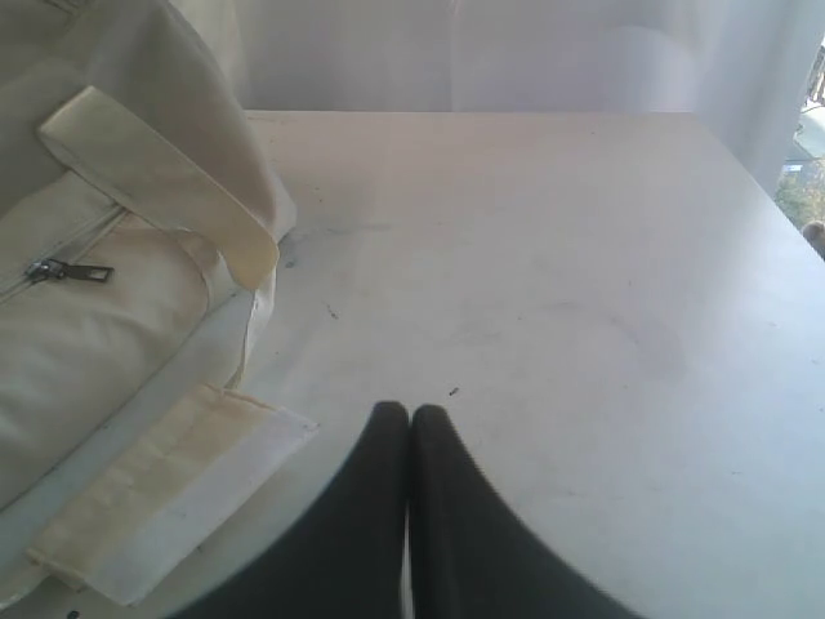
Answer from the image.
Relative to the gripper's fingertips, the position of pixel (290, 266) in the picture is higher.
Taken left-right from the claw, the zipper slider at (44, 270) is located 18.4cm to the left.
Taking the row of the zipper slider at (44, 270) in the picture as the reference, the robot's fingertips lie below it.
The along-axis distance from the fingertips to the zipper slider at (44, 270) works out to 21.0cm.
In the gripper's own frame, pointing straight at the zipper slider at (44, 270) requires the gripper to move down.
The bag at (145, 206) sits 30.2cm from the gripper's fingertips.
